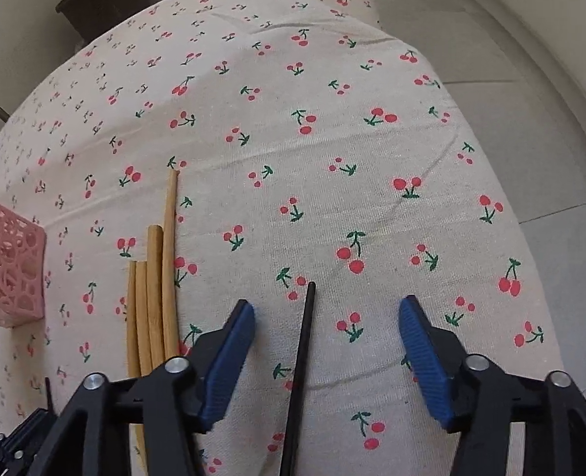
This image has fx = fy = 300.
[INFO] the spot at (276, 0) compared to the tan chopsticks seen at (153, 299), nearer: the tan chopsticks seen at (153, 299)
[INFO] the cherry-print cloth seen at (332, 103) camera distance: 16 centimetres
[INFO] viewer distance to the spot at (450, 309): 11 centimetres
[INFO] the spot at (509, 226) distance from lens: 12 centimetres
